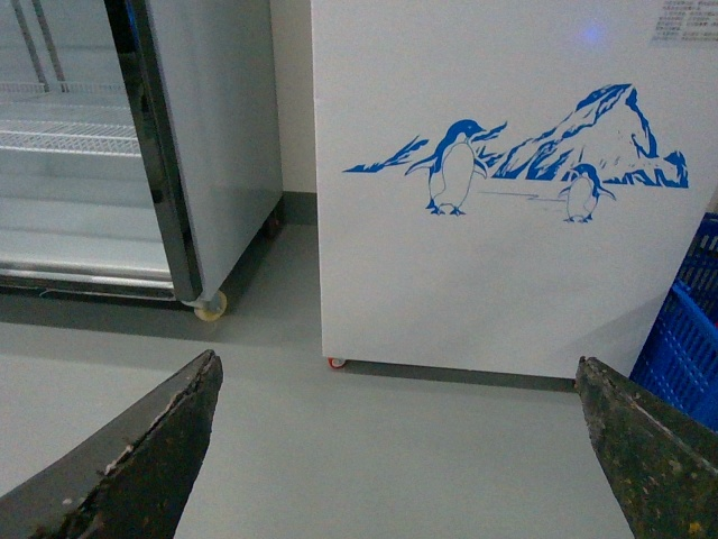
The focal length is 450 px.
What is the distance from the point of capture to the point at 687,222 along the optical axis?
569 millimetres

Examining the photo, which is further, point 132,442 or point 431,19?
point 431,19

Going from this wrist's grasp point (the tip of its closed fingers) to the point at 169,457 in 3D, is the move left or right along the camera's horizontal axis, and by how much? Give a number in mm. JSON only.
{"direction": "left", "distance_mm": 42}

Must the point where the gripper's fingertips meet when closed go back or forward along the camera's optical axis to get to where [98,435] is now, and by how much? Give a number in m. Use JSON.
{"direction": "back", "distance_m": 0.030}

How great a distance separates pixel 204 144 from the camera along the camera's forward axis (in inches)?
28.77

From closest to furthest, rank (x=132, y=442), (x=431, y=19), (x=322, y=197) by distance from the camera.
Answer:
(x=132, y=442)
(x=431, y=19)
(x=322, y=197)

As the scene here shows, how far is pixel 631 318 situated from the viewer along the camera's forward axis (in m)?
0.657

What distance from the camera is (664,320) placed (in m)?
0.665

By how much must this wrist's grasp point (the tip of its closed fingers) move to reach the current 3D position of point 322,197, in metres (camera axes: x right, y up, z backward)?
(-0.058, 0.129, -0.509)

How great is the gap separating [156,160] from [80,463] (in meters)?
0.664

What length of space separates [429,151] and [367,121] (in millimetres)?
86

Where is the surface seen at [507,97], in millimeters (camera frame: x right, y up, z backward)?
(175, 209, -522)

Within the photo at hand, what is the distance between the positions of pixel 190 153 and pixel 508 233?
19.33 inches

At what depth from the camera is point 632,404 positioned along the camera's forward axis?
0.081 m

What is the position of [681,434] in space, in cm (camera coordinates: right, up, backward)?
(5.3, -2.6, -7.3)

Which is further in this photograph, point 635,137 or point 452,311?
point 452,311

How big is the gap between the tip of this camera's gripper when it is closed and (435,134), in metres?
0.500

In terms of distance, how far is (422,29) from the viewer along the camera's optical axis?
501mm

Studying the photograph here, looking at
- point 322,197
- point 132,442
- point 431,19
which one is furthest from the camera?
point 322,197

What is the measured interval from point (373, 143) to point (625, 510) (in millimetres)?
528

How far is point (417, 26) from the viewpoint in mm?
500

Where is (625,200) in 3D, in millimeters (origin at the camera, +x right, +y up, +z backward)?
(340, 96, -565)

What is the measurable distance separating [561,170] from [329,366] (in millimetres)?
508

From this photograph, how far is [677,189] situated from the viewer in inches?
21.64

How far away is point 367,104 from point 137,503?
0.534 m

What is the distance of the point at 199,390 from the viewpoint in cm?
8.7
